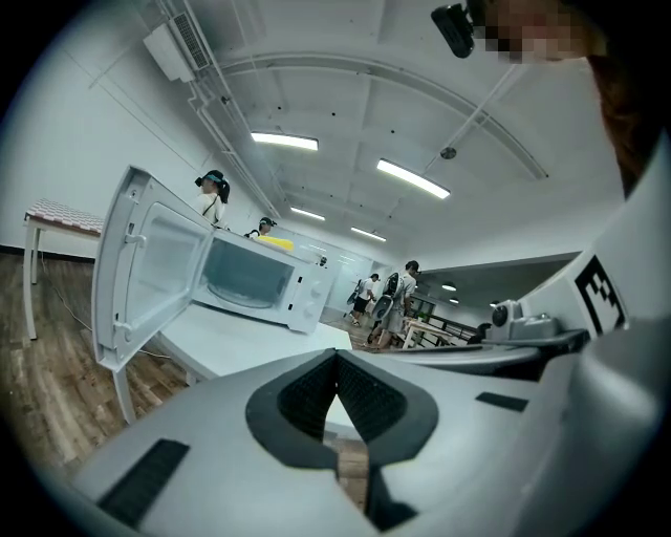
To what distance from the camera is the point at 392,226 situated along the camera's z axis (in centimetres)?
511.9

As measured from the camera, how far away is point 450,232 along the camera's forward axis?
12.080 ft

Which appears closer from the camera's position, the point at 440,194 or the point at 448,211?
the point at 440,194

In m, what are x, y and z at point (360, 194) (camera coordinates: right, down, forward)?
(0.660, -2.041, 4.112)

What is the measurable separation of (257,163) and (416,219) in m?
4.57

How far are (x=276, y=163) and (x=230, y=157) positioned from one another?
1189 millimetres

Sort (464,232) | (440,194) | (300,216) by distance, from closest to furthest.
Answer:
(440,194) < (464,232) < (300,216)

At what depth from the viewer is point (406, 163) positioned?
2604mm

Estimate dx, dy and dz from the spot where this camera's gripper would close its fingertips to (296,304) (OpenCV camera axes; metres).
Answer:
(-0.145, 0.073, 0.413)

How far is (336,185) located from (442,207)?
2.83 m

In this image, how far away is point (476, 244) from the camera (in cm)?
281.2

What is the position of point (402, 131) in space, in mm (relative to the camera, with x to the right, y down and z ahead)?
(1082, -2250, 2001)

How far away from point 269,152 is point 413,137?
10.191 ft

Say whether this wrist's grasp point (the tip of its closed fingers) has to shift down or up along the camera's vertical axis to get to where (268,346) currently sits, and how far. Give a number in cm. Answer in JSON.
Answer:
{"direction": "down", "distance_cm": 14.5}

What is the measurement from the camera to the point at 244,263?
25.97 inches

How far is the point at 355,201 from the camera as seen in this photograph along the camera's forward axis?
14.848 feet

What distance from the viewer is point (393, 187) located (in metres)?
3.38

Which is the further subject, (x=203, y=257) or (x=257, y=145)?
(x=257, y=145)

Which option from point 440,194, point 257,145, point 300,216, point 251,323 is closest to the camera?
point 251,323

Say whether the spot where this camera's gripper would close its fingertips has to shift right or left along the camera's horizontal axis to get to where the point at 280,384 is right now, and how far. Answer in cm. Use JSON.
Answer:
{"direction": "left", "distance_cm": 3.3}

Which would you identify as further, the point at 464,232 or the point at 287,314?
the point at 464,232

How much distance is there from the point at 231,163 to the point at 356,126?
291.3cm

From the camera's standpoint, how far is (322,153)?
9.922 feet

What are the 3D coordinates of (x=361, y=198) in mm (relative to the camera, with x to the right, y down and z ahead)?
(712, -1988, 4271)

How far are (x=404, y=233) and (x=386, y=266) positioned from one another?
1392 millimetres

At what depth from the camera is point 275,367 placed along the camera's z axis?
0.248 feet

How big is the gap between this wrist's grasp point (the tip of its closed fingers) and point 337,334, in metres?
0.57
